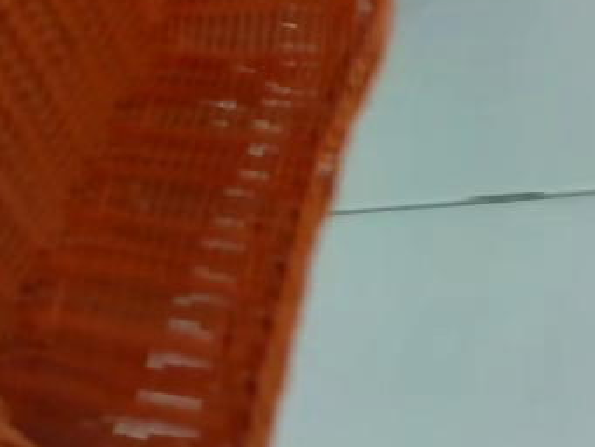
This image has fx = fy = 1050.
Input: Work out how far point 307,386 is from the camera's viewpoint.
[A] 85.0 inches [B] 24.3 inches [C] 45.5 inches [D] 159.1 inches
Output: [B] 24.3 inches
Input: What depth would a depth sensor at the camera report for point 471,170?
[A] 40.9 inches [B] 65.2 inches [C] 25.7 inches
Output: [C] 25.7 inches
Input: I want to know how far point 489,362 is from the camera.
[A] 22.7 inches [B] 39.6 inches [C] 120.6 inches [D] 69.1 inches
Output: [A] 22.7 inches
